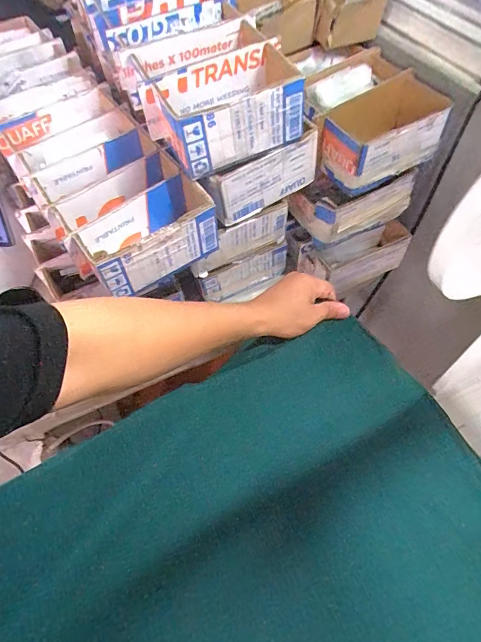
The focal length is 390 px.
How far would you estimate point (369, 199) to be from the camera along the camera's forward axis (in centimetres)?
54.7

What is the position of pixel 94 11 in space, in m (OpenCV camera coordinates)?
(-0.223, -0.473, 0.589)

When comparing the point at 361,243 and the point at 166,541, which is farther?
the point at 361,243

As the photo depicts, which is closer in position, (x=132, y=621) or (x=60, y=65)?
(x=132, y=621)

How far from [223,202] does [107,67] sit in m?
0.37

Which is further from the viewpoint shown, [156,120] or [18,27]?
[18,27]

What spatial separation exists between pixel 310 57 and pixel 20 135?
447mm

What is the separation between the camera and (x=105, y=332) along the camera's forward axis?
33.2 cm

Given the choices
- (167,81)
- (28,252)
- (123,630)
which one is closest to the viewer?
(123,630)

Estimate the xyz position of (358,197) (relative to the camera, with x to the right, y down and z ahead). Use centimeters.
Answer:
(16.4, -17.2, 53.5)

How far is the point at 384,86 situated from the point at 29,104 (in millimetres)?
516

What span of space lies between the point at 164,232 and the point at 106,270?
0.241 ft

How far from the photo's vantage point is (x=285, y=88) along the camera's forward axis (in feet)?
1.38

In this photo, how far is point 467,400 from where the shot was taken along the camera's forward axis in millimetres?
519

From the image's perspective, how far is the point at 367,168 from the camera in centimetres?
50.4

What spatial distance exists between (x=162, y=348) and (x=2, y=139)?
0.41m

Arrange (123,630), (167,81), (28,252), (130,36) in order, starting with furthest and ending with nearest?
(28,252) → (130,36) → (167,81) → (123,630)

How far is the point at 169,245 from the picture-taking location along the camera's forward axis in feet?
1.43

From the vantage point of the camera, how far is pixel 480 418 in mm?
511

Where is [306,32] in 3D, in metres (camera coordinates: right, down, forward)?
(0.100, -0.433, 0.580)

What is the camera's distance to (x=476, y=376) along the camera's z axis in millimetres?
532

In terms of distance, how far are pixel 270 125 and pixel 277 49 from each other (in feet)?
0.40

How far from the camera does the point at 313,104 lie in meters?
0.55
